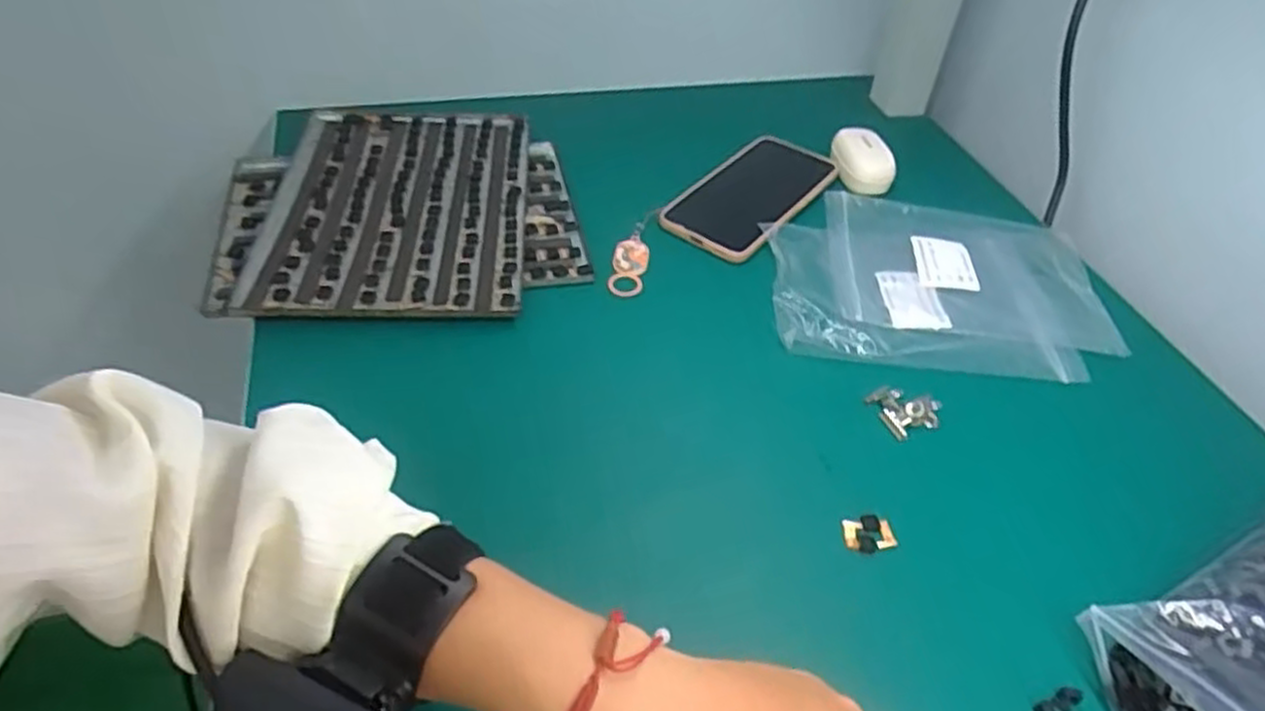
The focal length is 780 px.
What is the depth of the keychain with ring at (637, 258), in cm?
56.1
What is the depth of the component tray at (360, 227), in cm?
57.5
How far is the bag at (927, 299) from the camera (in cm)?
55.9
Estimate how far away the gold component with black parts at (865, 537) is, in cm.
40.6
